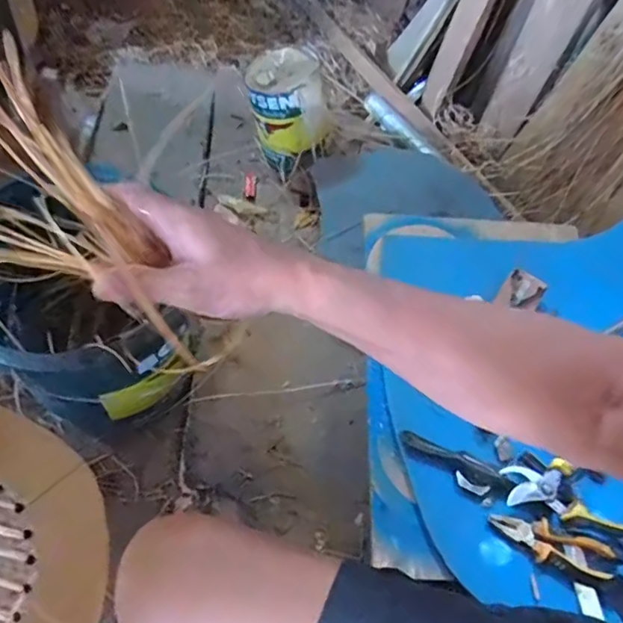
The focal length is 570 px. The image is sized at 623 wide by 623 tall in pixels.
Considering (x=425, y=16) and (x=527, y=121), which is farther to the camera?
(x=425, y=16)

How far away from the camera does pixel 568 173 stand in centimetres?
107.9

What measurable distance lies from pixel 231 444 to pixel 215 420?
0.046m

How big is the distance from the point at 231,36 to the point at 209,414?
52.52 inches

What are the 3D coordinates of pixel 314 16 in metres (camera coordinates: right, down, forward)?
(0.011, -0.925, 1.805)

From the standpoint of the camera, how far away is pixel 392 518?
0.713 m

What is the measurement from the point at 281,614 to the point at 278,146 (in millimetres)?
1054

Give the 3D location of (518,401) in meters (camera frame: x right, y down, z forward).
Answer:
(0.133, 0.058, 0.371)

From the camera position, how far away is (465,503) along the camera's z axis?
714 millimetres

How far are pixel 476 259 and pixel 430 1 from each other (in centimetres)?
105.5

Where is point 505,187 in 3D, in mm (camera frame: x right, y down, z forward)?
(408, -261, 1209)

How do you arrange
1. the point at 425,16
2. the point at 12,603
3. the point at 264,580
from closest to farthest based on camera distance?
1. the point at 12,603
2. the point at 264,580
3. the point at 425,16

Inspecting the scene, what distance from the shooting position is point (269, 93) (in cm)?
116.6

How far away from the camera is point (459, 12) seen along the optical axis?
4.471 ft

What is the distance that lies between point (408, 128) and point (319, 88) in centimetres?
27.6

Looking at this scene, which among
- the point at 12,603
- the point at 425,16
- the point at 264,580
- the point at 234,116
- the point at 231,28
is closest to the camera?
the point at 12,603

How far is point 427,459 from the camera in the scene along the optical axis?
2.416 ft

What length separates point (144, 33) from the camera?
69.43 inches

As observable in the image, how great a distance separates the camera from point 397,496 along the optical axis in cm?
72.5

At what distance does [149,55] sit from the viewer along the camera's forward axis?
1.665 metres

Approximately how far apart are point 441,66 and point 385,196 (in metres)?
0.483

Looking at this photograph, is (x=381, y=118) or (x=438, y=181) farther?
(x=381, y=118)

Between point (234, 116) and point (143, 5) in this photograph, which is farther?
point (143, 5)
